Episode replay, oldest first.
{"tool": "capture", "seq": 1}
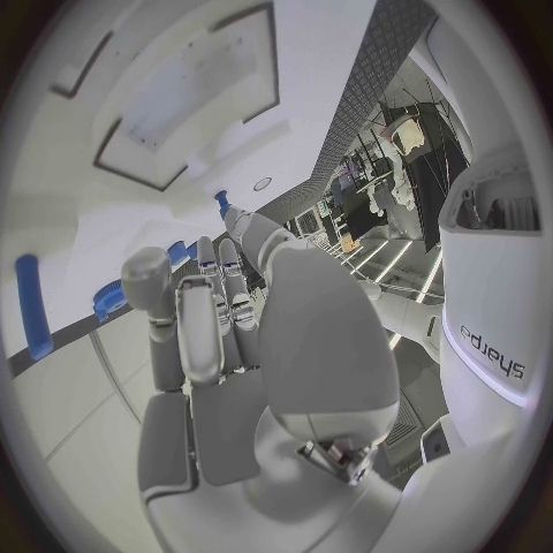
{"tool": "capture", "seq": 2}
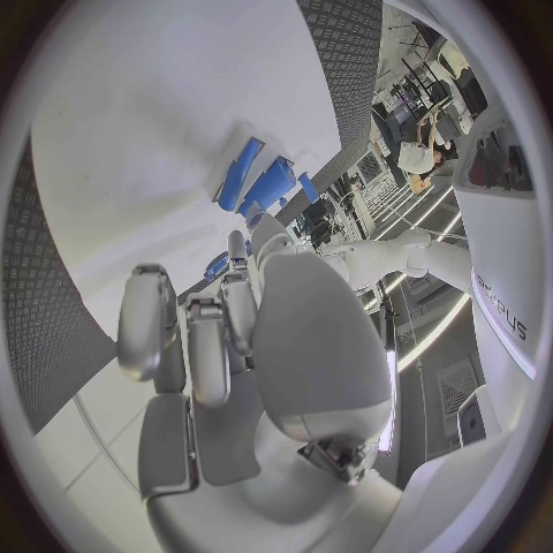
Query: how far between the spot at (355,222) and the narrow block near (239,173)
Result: It comes to 816 millimetres.
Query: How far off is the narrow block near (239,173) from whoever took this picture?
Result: Maybe 106 millimetres.
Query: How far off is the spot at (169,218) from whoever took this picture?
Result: It's about 113 millimetres away.
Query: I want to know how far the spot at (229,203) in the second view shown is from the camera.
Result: Around 124 millimetres.
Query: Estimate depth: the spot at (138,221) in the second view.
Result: Estimated at 86 millimetres.
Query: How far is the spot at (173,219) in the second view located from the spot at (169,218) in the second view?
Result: Approximately 5 millimetres.
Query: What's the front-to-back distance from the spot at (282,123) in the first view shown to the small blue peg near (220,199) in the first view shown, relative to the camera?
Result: Approximately 37 millimetres.
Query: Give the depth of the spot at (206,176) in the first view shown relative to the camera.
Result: Maybe 99 millimetres.
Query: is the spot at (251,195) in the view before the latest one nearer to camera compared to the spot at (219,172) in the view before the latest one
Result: No.
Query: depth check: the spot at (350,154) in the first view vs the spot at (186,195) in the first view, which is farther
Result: Probably the spot at (350,154) in the first view.
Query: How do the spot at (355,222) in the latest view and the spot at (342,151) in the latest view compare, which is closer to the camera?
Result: The spot at (342,151) in the latest view is closest.
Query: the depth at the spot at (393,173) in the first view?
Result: That's 1617 millimetres.
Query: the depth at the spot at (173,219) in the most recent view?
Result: Depth: 118 millimetres.
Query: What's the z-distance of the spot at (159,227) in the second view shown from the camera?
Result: The spot at (159,227) in the second view shown sits about 110 millimetres away.
